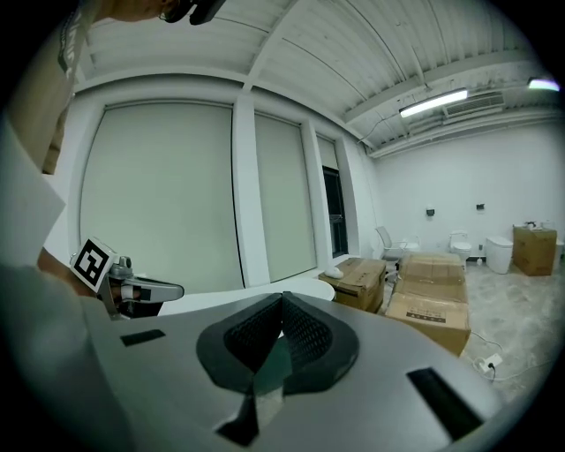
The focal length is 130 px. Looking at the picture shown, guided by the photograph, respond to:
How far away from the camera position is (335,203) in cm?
220.1

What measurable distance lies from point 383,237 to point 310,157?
5.591 feet

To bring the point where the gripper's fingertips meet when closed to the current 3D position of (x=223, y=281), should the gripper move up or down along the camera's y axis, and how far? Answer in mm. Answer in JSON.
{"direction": "down", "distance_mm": 474}

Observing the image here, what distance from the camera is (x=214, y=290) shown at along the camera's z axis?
1.11 m

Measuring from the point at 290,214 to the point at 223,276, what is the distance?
999 mm

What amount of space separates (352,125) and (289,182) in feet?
6.13

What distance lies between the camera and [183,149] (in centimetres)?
99.3

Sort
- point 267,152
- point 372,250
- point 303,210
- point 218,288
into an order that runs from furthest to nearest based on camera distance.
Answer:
point 372,250, point 303,210, point 267,152, point 218,288

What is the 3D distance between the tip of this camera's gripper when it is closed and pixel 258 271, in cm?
114.8

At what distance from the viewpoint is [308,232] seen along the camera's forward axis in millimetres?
1734

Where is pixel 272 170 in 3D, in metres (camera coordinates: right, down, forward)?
(-0.132, -0.652, 1.502)

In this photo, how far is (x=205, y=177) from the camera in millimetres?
1116

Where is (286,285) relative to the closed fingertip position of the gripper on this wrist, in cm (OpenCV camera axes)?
(3.6, 52.7, 112.9)

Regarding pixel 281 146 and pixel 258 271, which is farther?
pixel 281 146

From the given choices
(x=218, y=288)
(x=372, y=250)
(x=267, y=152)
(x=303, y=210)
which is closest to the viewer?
(x=218, y=288)

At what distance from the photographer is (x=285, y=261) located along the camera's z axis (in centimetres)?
152.7

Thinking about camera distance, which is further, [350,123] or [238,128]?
[350,123]

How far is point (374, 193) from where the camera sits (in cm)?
266.0

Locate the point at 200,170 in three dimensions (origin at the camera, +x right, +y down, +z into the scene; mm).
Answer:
(-780, -523, 1091)

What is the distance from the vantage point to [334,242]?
221.7 centimetres

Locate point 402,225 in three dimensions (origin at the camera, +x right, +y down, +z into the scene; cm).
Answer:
(280.9, -1.4, 255.4)

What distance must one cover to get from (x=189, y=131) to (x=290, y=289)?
189.2cm

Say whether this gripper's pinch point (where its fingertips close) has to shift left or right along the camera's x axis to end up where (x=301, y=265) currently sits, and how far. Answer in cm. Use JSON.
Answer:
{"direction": "right", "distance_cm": 23.5}

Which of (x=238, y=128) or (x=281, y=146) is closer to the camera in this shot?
(x=238, y=128)

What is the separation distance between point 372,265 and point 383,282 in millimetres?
252

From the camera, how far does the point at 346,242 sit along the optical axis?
2.27 metres

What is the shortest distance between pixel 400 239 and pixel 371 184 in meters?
1.51
